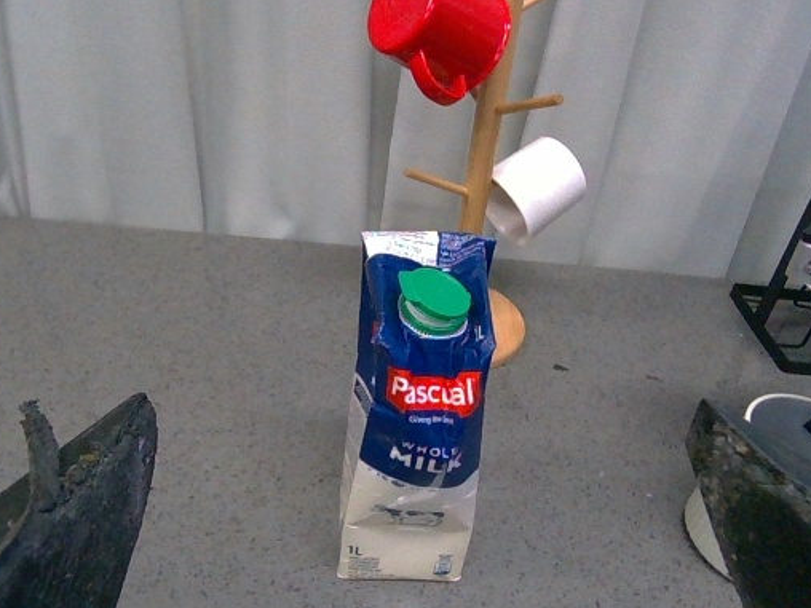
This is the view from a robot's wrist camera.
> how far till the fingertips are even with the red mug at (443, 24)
Counting only the direction the gripper points, the red mug at (443, 24) is ahead of the jaw tips by 34.9 cm.
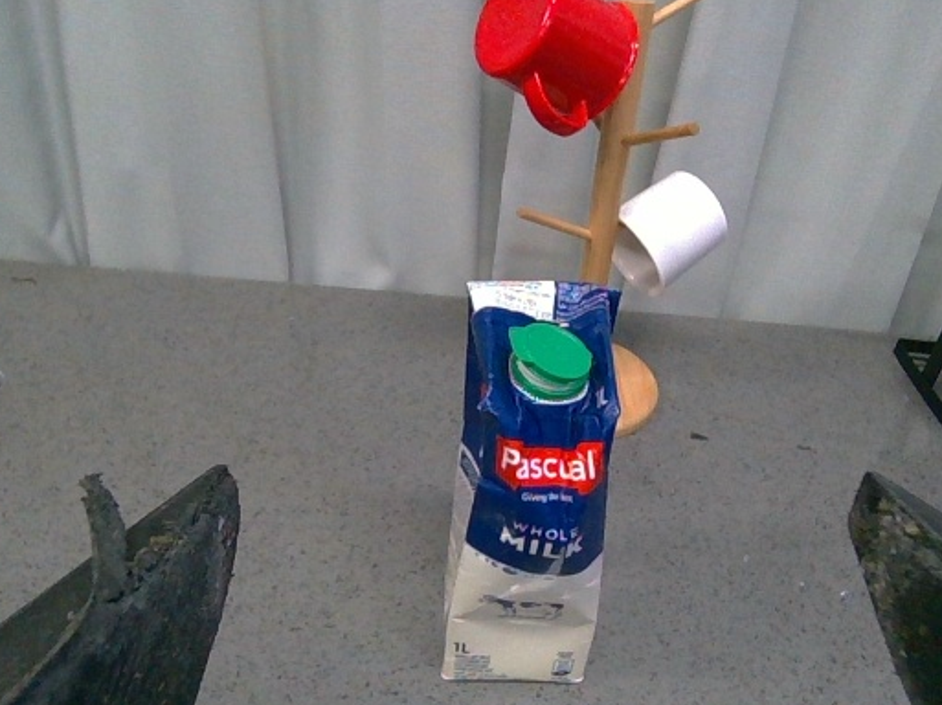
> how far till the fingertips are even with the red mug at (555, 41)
Counting only the direction the gripper points, the red mug at (555, 41) is ahead of the jaw tips by 34.7 cm.
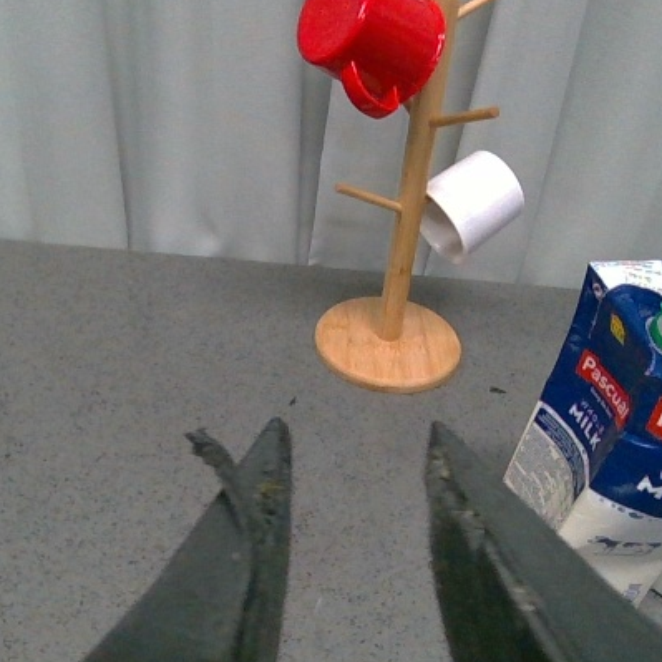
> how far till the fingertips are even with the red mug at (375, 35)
Counting only the direction the gripper points, the red mug at (375, 35) is ahead of the jaw tips by 35.1 cm.
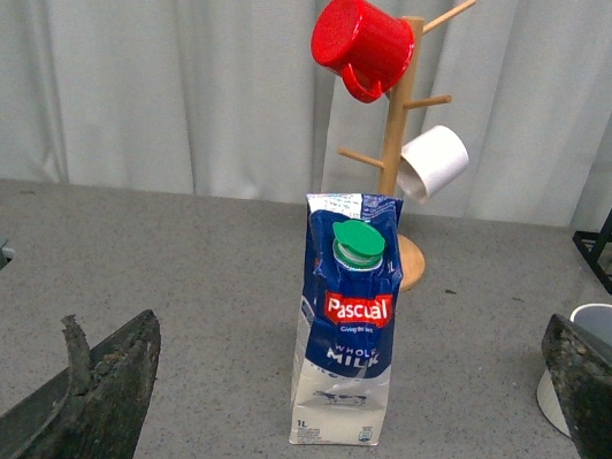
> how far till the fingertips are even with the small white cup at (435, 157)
Counting only the direction the gripper points, the small white cup at (435, 157) is ahead of the jaw tips by 41.0 cm.
